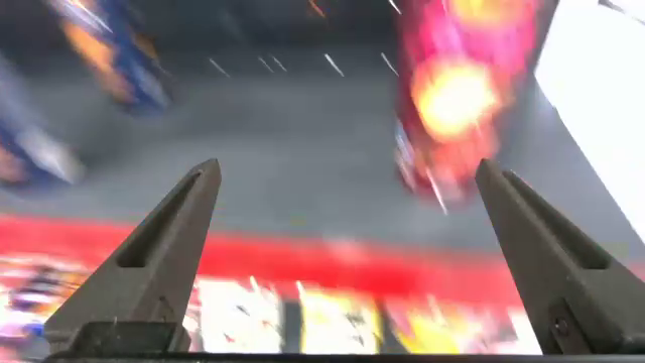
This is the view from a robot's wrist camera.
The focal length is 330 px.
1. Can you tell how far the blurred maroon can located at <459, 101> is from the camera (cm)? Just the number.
21.7
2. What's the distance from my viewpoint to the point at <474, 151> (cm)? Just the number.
24.1
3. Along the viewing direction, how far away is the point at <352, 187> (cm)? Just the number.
28.9
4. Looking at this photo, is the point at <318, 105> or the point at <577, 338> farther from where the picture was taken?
point at <318, 105>
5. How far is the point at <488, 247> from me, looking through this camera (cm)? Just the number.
23.5
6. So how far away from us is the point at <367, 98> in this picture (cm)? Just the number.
38.0
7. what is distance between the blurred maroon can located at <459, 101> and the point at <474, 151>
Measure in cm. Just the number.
4.5
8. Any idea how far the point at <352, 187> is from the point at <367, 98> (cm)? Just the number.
13.8
